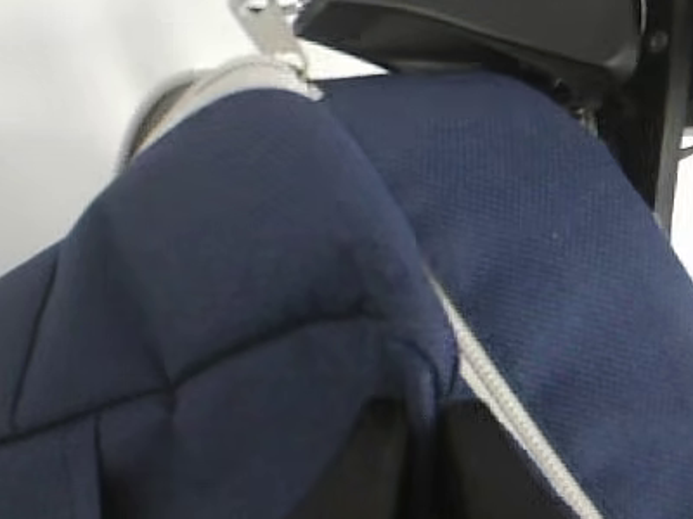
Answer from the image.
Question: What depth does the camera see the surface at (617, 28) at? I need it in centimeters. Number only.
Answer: 19.2

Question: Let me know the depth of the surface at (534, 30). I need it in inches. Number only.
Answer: 7.3

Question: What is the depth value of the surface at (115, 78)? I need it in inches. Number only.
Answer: 14.5

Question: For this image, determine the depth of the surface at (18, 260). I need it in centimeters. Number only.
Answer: 31.9

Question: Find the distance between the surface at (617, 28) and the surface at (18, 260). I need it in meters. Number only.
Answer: 0.226

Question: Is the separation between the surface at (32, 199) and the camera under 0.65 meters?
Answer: yep

